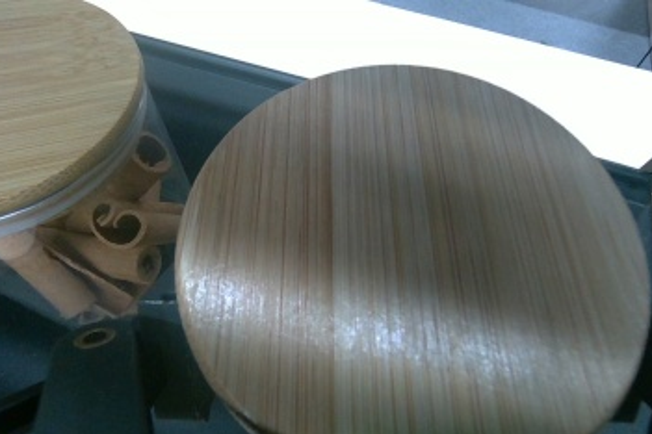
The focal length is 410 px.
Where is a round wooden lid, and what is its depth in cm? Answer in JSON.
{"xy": [415, 275], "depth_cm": 5.2}
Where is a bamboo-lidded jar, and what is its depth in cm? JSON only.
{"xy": [69, 184], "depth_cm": 8.0}
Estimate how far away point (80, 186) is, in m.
0.083
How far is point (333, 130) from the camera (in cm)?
6.2
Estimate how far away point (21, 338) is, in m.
0.144
